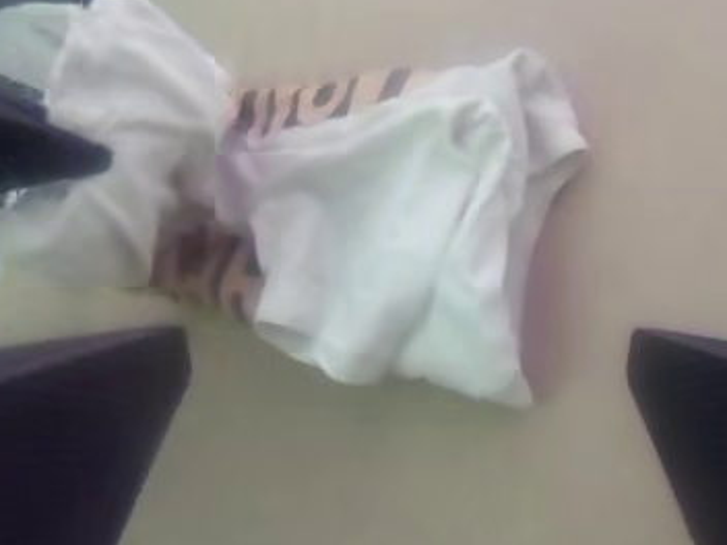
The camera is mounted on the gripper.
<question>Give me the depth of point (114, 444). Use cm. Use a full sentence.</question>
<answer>The distance from the camera to point (114, 444) is 8.8 centimeters.</answer>
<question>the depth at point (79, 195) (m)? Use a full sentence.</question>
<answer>The depth of point (79, 195) is 0.362 meters.</answer>
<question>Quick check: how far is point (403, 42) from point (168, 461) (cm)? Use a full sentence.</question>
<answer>A string stretched from point (403, 42) to point (168, 461) would measure 38.9 centimeters.</answer>
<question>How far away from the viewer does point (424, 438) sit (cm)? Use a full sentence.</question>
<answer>The camera sees point (424, 438) at a depth of 43.5 centimeters.</answer>
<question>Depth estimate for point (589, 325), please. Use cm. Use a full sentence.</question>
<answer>Measured from the camera, point (589, 325) is 38.6 centimeters away.</answer>
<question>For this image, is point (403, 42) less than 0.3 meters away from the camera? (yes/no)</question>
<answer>no</answer>
